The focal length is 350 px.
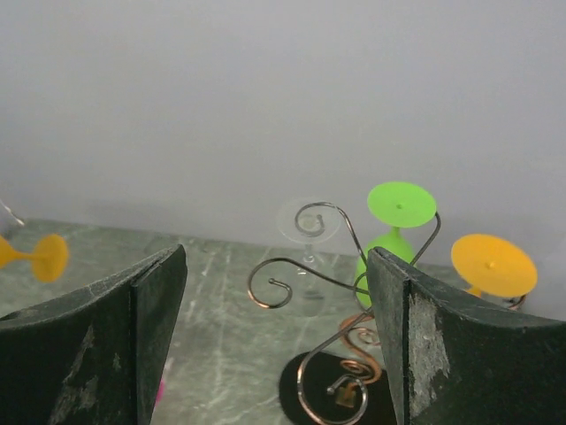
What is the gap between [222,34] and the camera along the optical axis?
467 mm

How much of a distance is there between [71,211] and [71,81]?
0.37 meters

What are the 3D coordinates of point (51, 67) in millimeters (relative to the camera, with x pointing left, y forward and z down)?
(377, 545, -225)

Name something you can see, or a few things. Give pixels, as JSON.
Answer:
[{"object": "green glass", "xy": [400, 212]}, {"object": "clear glass", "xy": [309, 226]}]

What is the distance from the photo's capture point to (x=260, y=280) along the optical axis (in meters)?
0.72

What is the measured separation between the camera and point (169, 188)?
2.318ft

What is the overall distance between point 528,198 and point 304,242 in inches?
17.26

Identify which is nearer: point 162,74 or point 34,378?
point 34,378

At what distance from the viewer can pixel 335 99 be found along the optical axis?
1.670 feet

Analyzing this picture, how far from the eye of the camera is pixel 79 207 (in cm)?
80.3

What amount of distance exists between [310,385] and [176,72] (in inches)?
20.95

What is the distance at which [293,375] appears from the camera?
57.2 centimetres

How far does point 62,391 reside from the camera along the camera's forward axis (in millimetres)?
70

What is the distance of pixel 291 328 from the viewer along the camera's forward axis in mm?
646

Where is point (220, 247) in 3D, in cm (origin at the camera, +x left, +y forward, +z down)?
(15.5, 78.4, 8.4)

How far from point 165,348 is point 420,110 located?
479mm

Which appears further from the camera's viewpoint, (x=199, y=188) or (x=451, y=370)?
(x=199, y=188)

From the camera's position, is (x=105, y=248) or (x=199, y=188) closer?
(x=199, y=188)
